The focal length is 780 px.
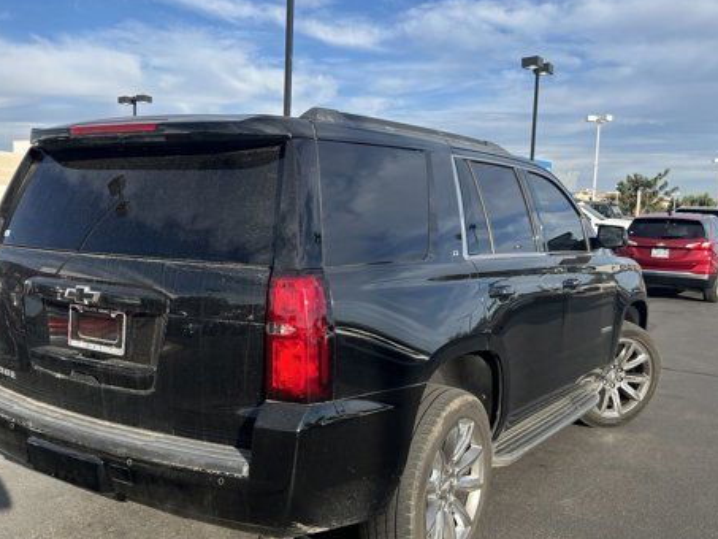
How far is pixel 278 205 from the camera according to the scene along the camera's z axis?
2.82 m

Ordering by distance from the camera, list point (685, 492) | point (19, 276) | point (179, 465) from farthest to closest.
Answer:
point (685, 492) > point (19, 276) > point (179, 465)

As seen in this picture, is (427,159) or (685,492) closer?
(427,159)

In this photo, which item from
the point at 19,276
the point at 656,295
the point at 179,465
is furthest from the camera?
the point at 656,295

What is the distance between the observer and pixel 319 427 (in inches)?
105

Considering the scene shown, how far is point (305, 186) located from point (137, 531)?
6.61 ft

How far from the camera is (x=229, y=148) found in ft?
9.74

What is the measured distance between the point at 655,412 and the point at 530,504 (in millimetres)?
2581

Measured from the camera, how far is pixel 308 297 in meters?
2.70

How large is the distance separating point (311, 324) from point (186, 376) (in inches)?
20.9

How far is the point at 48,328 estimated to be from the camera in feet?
10.5

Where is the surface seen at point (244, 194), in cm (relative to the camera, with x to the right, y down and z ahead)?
(-43, -28, 291)

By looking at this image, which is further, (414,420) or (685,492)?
(685,492)

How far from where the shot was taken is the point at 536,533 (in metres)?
3.92

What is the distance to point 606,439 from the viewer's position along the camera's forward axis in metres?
5.61

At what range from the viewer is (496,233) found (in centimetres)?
403

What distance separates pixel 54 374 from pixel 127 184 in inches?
33.6

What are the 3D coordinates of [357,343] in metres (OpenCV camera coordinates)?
(-0.01, 0.27, 2.83)

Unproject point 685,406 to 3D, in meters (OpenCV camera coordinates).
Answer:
(2.74, 1.15, 6.66)

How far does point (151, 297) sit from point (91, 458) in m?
0.67

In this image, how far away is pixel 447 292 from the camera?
3.35 metres

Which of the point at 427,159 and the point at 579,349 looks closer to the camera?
the point at 427,159

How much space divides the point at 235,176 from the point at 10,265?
4.06ft
